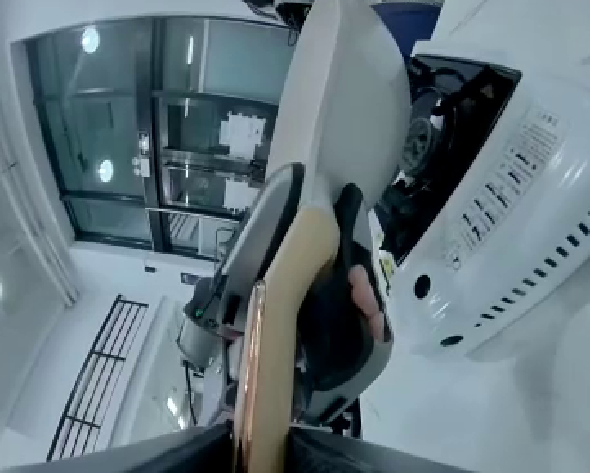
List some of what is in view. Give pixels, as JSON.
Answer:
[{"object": "handle", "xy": [260, 423]}, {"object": "stove", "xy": [530, 226]}]

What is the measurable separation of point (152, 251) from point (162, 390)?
2750mm

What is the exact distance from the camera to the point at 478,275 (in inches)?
6.70

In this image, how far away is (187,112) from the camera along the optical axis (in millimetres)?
2866

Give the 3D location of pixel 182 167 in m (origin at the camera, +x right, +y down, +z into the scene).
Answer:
(-1.509, -1.004, 3.271)

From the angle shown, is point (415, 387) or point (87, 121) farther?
point (87, 121)

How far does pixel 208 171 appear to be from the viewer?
3.327 m

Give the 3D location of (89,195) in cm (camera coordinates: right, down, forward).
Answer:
(-333.6, -88.6, 340.0)

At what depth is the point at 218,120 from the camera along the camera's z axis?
296.2 centimetres

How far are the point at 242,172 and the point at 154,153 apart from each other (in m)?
1.224

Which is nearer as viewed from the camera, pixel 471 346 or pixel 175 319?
pixel 471 346

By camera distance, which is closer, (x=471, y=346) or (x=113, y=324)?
(x=471, y=346)

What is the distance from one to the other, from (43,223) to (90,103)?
7.334ft

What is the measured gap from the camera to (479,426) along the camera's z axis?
0.531 ft

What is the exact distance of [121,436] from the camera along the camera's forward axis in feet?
7.511

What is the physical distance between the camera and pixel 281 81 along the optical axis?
2735 mm

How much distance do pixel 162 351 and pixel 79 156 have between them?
3639 millimetres

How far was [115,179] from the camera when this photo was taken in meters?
3.344
